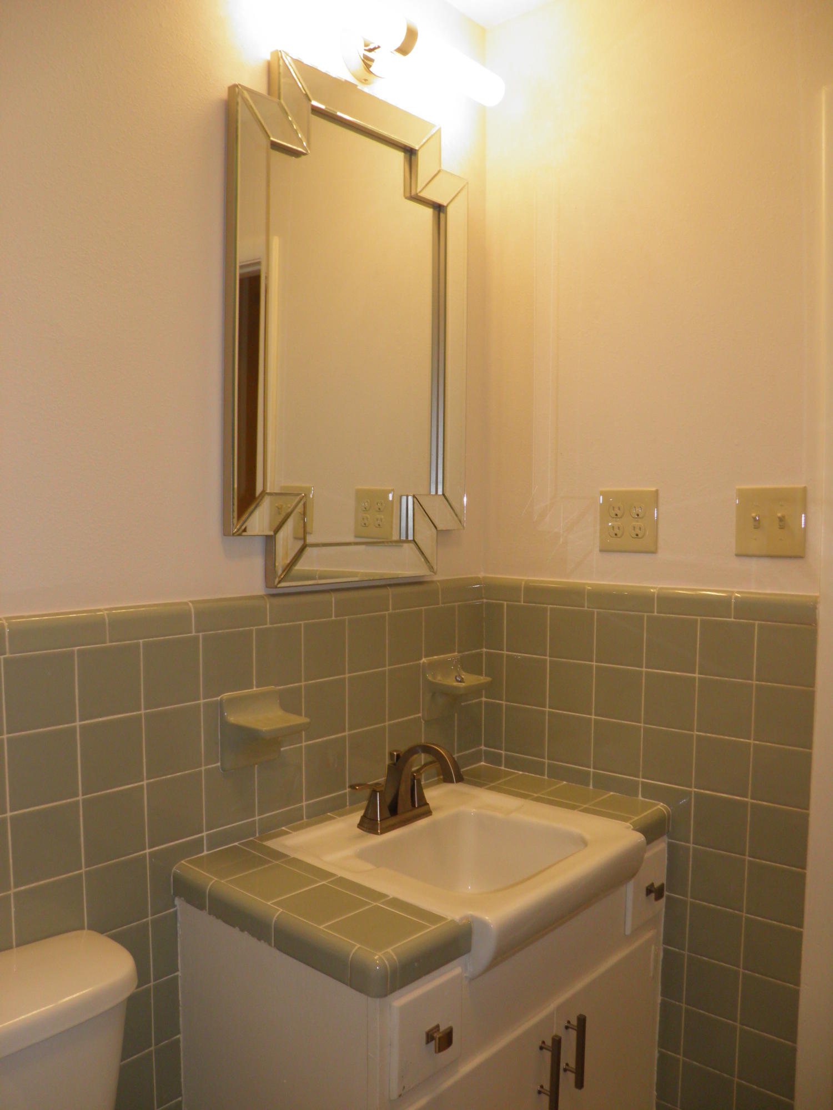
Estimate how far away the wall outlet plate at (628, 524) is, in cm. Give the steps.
Edges: (628, 488), (628, 552)
Physical span ≈ 12.6 cm
Apparent span = 552 − 488 = 64 px
Focal length ≈ 900 px
Depth = focal length × physical span ÷ apparent span = 900 × 12.6 ÷ 64 = 177.2 cm
